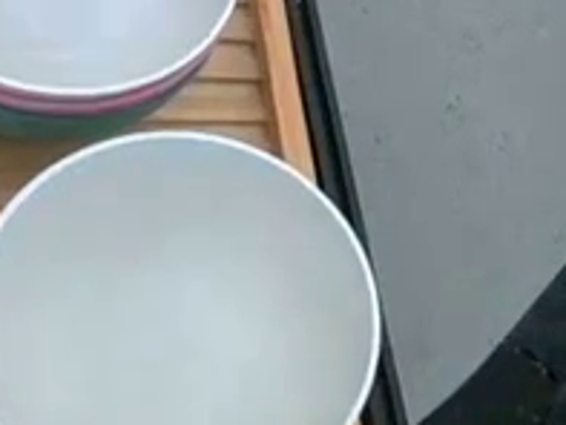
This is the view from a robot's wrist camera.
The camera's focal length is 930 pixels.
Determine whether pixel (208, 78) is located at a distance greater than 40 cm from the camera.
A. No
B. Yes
B
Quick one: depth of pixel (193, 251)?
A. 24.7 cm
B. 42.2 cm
B
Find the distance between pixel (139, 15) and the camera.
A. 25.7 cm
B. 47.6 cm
B
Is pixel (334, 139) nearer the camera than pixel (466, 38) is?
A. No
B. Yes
B
